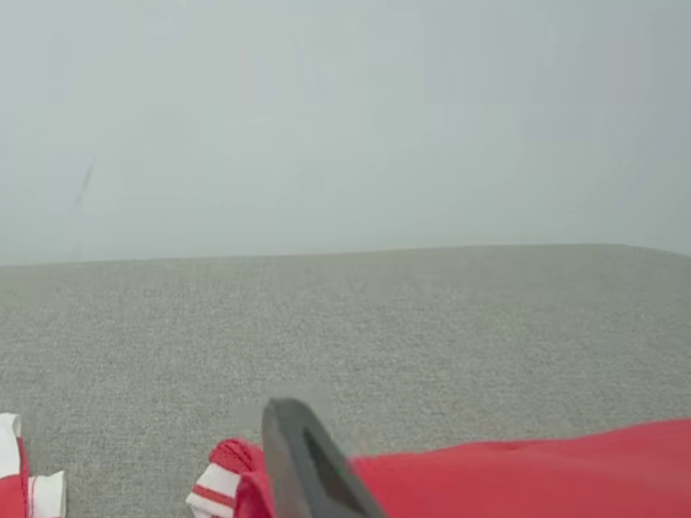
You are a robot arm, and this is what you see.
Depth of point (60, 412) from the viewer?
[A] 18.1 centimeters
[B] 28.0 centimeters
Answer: B
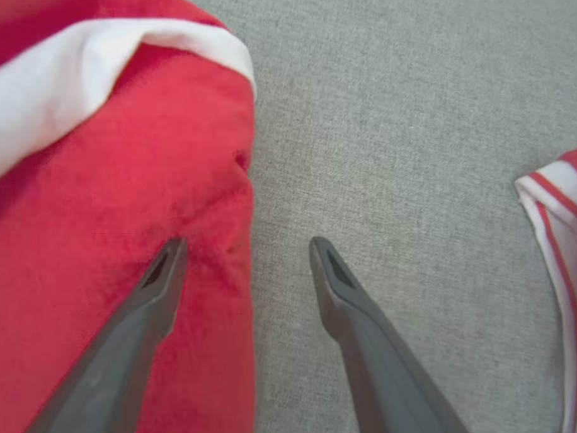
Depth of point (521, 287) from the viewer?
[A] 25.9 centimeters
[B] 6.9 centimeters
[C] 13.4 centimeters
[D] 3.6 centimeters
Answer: C
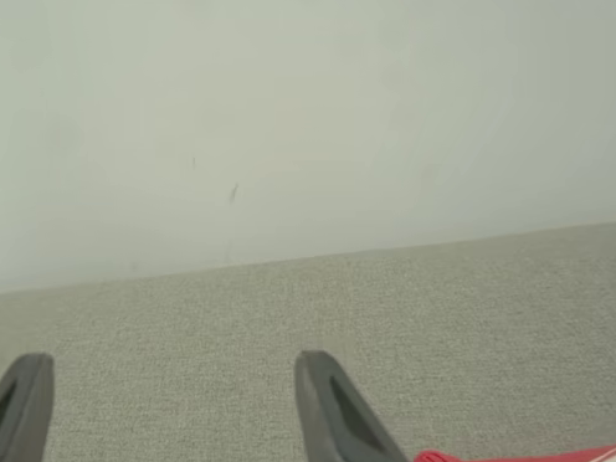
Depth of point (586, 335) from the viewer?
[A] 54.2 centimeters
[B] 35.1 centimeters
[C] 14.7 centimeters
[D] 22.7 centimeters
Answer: B
